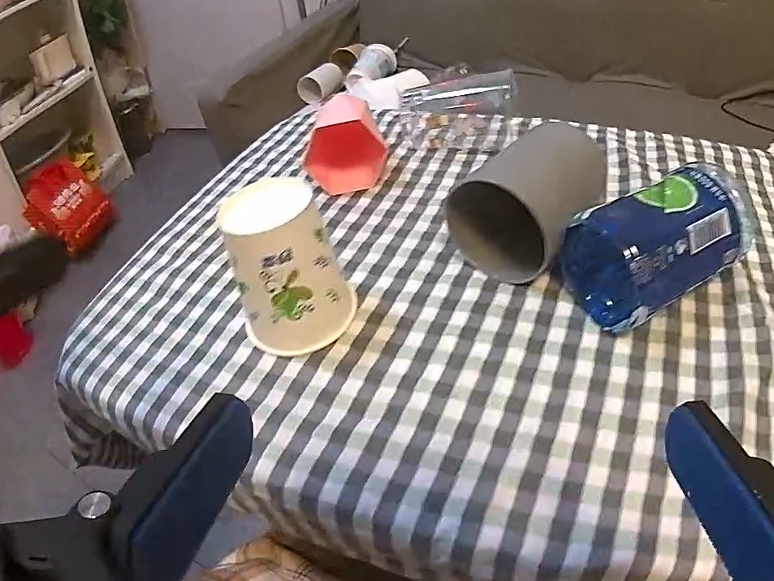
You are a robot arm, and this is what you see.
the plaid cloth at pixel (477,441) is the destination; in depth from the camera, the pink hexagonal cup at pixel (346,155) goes closer
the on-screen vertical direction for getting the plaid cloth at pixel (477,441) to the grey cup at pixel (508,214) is up
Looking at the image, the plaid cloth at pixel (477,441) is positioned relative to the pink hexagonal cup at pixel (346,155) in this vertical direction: down.
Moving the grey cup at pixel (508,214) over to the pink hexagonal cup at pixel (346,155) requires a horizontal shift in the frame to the left.
